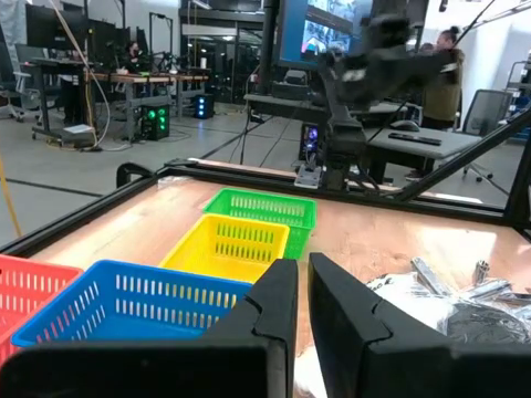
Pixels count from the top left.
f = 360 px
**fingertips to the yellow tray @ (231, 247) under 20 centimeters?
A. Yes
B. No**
B

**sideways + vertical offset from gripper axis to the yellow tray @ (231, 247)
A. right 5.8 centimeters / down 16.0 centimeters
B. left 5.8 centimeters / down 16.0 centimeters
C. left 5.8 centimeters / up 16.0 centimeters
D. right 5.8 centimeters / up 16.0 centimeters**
B

